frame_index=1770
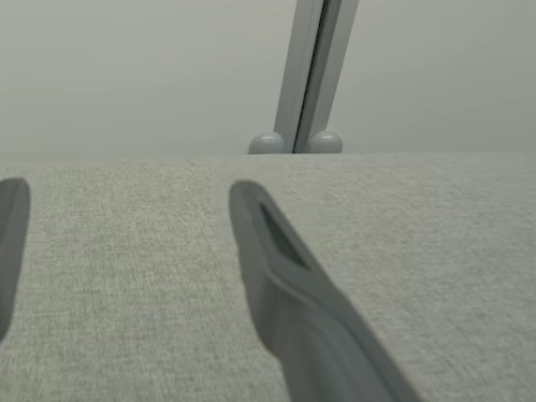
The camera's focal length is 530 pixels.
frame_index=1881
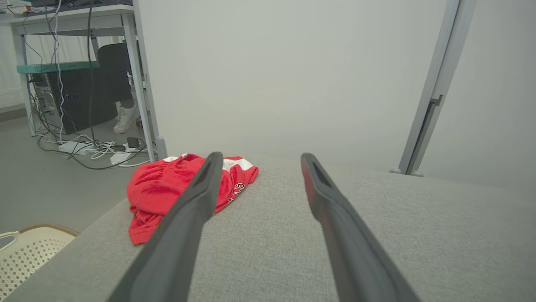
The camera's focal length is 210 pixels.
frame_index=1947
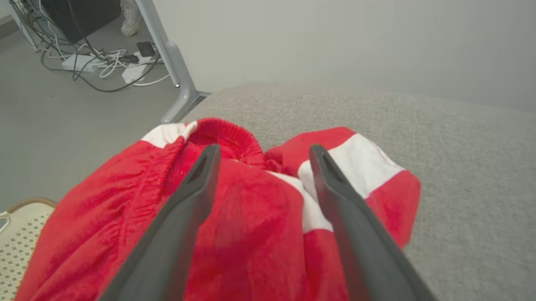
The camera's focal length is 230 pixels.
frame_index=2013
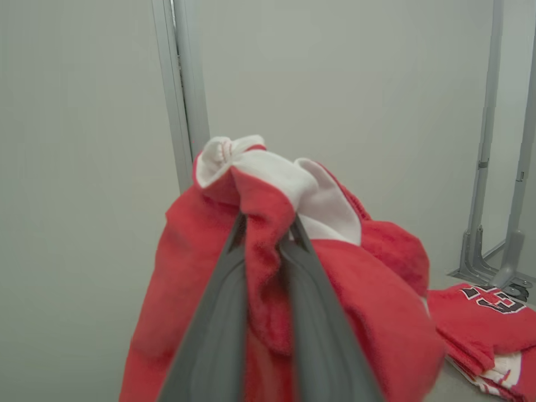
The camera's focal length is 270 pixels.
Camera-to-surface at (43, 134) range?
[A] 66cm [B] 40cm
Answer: B
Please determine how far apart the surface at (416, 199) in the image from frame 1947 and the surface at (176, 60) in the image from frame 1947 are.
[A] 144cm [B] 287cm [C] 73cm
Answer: C
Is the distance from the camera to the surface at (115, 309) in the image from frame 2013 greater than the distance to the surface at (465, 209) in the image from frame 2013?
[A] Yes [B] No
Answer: B
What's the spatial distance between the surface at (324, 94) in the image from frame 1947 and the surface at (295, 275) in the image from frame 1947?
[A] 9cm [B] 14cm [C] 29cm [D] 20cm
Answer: D
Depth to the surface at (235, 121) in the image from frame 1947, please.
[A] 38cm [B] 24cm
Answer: B
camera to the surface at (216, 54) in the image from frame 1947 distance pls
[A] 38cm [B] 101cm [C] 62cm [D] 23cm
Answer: C
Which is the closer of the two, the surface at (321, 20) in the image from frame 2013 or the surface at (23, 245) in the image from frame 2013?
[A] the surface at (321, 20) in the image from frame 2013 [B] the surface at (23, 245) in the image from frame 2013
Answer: B
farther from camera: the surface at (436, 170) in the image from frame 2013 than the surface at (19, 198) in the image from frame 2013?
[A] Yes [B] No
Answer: A
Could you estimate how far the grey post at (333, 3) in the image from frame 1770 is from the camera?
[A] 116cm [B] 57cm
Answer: B
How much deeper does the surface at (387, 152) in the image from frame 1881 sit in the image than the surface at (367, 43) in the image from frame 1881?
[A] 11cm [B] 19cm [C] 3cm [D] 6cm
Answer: A
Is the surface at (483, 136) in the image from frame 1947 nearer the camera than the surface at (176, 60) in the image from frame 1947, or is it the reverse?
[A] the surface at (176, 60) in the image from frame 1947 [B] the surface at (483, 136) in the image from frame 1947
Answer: B
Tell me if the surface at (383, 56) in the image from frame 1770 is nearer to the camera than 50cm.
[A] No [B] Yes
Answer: A
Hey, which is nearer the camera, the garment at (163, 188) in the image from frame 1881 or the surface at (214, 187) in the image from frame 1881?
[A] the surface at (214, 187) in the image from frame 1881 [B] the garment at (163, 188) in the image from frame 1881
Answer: A
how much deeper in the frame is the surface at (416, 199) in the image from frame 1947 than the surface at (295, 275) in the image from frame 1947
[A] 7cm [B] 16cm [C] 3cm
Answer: C
